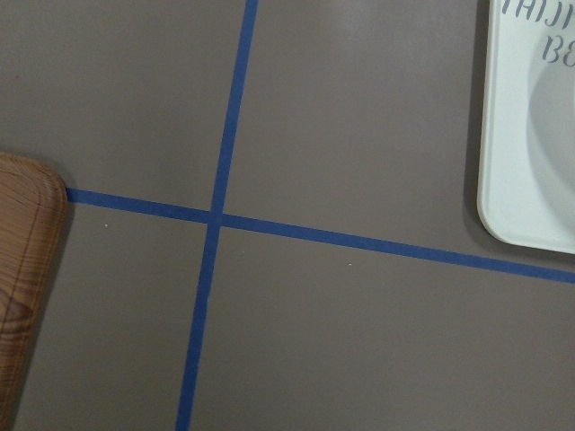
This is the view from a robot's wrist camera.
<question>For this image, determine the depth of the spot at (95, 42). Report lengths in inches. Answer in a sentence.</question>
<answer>The spot at (95, 42) has a depth from the camera of 13.0 inches.</answer>
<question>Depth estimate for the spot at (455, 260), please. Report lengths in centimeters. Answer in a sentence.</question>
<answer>The camera is separated from the spot at (455, 260) by 35.3 centimeters.</answer>
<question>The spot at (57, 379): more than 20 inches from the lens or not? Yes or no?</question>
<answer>No</answer>
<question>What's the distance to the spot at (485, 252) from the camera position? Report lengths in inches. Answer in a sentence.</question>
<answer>The range from the camera to the spot at (485, 252) is 14.1 inches.</answer>
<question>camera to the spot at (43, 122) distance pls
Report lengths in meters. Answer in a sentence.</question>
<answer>In this image, the depth of the spot at (43, 122) is roughly 0.317 meters.</answer>
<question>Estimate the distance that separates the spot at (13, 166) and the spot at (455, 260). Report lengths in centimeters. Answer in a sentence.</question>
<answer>The direct distance between the spot at (13, 166) and the spot at (455, 260) works out to 35.3 centimeters.</answer>
